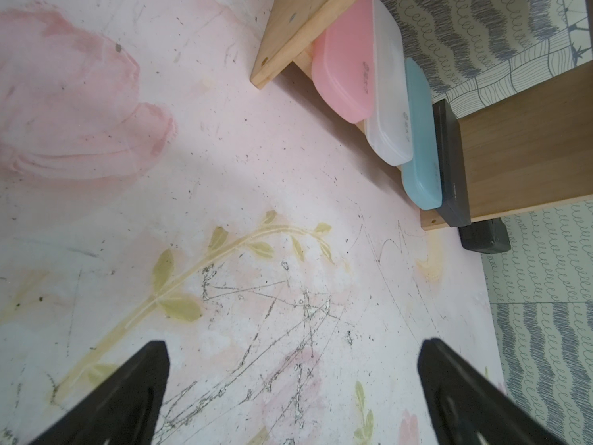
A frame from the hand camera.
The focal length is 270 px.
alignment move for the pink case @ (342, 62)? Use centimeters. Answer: It needs 4.4 cm to the right and 8.6 cm up.
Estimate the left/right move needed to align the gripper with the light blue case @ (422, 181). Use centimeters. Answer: 15.0 cm to the right, more or less.
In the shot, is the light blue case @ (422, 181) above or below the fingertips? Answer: The light blue case @ (422, 181) appears above the fingertips in the shot.
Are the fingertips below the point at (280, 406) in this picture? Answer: No.
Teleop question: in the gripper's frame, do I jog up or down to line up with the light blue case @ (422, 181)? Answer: To aim directly at the light blue case @ (422, 181), the end effector must shift, in its own frame, down.
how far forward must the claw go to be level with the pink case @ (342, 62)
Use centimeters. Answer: About 20.8 cm.
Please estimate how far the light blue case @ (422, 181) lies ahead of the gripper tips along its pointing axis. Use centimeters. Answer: Close to 22.7 cm.
